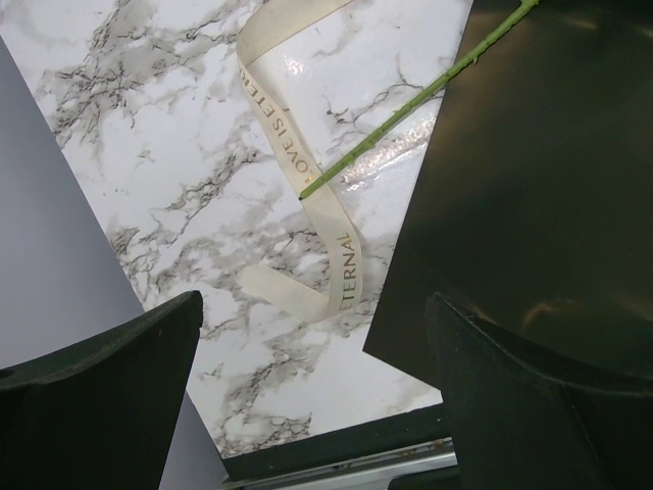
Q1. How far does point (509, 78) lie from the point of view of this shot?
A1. 0.228 meters

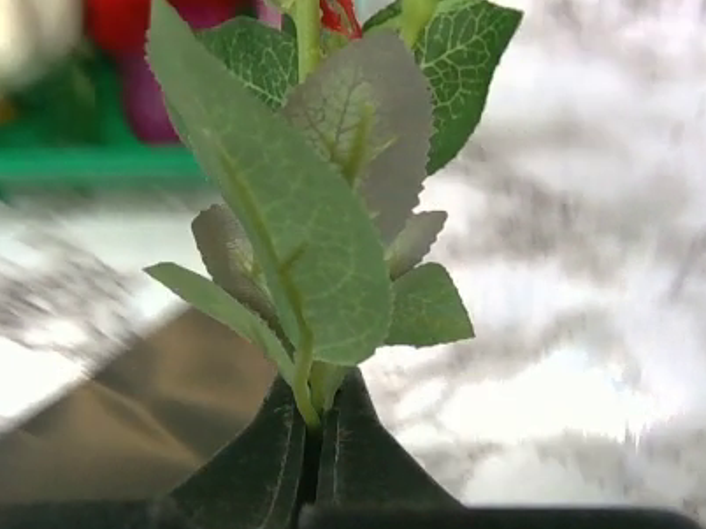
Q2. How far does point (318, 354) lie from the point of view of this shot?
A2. 0.102 meters

